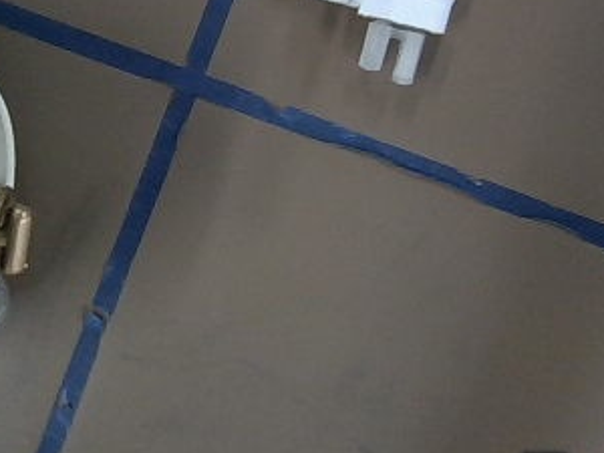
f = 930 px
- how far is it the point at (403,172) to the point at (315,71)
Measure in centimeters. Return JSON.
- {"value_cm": 5.7}
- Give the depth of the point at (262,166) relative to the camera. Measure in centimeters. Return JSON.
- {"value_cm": 38.9}
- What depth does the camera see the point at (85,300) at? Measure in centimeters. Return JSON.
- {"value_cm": 38.8}
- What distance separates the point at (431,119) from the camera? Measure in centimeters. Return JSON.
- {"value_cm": 39.5}
